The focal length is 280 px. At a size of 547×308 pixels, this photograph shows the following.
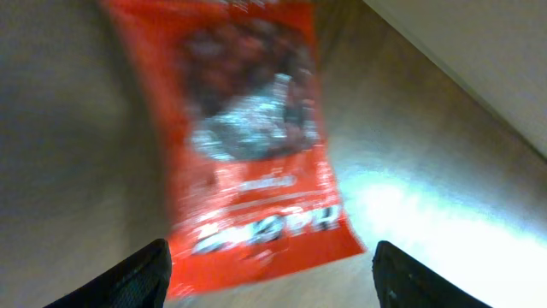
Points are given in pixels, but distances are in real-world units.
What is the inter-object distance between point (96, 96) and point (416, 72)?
0.23m

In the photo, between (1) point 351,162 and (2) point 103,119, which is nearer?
(2) point 103,119

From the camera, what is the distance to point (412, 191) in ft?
0.72

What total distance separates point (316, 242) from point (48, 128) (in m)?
0.17

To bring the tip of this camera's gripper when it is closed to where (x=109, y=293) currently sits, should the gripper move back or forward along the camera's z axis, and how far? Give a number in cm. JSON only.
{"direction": "back", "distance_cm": 3.4}

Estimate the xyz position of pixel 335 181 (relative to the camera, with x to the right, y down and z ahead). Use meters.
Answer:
(0.047, 0.021, 0.204)

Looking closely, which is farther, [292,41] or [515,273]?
[515,273]

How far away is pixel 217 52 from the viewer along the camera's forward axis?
15.0 centimetres

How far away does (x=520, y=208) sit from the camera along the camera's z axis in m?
0.25

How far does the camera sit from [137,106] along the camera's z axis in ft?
0.56

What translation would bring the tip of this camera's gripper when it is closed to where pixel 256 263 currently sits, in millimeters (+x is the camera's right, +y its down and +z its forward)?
(-8, 27, 60)

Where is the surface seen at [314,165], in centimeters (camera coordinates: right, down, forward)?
(2.6, 0.8, 16.8)

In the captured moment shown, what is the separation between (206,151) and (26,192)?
0.379 ft

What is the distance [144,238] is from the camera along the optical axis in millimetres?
180

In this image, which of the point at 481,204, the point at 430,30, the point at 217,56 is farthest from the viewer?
the point at 481,204

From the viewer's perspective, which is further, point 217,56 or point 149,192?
point 149,192

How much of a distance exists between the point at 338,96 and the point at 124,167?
15.1 centimetres

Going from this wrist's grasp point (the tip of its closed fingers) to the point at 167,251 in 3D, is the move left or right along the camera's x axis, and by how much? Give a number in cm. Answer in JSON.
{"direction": "left", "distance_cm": 3.5}

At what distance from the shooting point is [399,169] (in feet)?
0.71

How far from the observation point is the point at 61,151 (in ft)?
0.54

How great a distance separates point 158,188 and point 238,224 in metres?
0.06

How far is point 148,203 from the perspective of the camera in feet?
0.58

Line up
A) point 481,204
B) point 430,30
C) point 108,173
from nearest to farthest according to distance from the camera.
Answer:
point 108,173
point 430,30
point 481,204

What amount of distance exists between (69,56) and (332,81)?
0.553 ft

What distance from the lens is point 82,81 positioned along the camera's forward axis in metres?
0.17

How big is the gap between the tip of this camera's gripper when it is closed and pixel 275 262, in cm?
6.9

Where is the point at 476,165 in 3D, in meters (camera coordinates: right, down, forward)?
(0.173, 0.011, 0.232)
